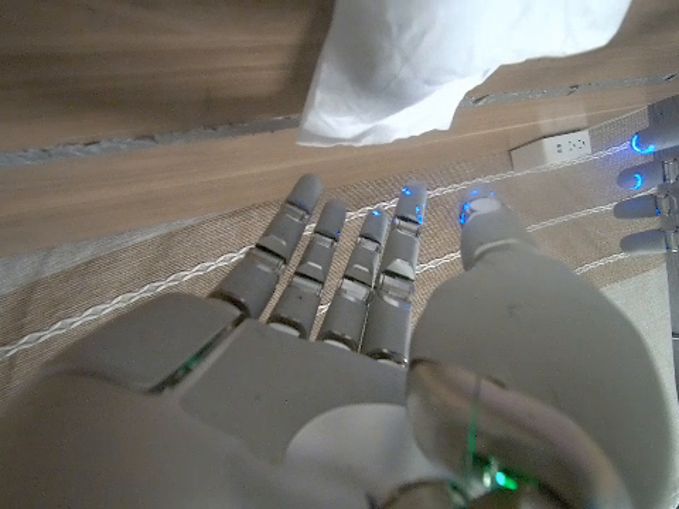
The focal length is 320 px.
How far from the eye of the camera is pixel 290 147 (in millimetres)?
241

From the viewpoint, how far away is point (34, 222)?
279mm

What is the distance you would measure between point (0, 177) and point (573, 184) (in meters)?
0.782

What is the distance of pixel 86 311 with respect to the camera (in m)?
0.382

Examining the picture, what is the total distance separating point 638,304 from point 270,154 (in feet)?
2.602

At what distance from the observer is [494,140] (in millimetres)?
446

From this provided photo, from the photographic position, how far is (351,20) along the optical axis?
0.350ft

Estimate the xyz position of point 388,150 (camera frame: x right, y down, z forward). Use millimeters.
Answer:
(52, -99, 328)

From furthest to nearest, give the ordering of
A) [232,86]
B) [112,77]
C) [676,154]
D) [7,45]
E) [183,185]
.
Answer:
[183,185], [676,154], [232,86], [112,77], [7,45]

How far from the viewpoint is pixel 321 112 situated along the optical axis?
0.154 m

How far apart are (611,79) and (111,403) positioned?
0.397 m

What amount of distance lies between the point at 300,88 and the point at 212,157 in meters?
0.096

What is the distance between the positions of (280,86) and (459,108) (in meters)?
0.154

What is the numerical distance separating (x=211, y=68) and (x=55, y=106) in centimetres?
5.7

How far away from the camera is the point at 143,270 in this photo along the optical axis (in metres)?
0.400

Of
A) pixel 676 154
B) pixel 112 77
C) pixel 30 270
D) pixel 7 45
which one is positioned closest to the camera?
pixel 7 45

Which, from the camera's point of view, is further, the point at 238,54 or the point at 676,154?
the point at 676,154

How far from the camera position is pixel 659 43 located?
20.7cm

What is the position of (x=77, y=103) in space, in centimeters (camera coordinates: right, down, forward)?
(-9.5, -5.1, 12.5)

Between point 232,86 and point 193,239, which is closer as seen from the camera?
point 232,86

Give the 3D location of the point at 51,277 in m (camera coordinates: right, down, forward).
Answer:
(-0.315, 0.025, 0.372)

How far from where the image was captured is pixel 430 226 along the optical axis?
0.517 meters

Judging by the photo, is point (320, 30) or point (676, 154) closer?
point (320, 30)
